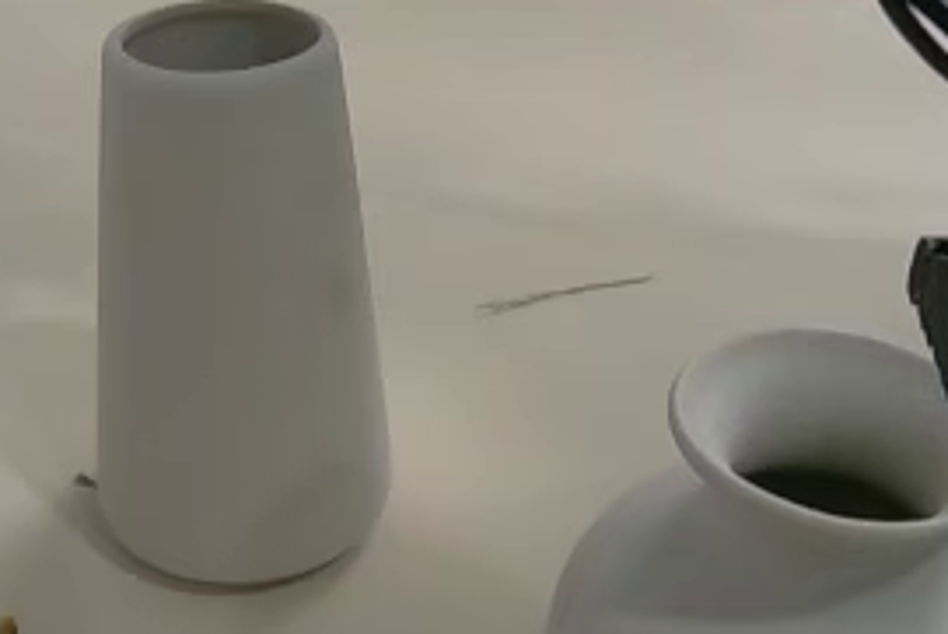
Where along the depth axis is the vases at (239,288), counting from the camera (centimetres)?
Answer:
About 31.6cm
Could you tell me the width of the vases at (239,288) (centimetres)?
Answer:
About 6.5cm
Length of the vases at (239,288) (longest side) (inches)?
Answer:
About 5.8in
